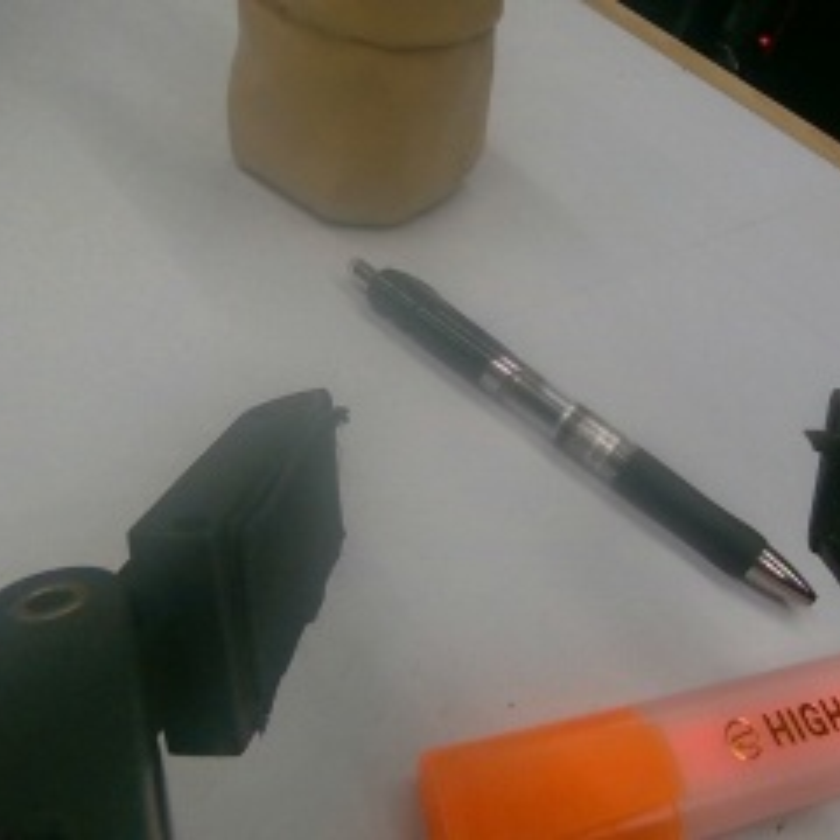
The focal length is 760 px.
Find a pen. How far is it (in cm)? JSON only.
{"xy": [407, 302], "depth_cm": 20.9}
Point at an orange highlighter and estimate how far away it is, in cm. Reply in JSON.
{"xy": [691, 764], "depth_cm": 13.1}
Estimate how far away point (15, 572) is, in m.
0.137
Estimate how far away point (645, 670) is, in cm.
15.9
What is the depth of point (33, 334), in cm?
17.5
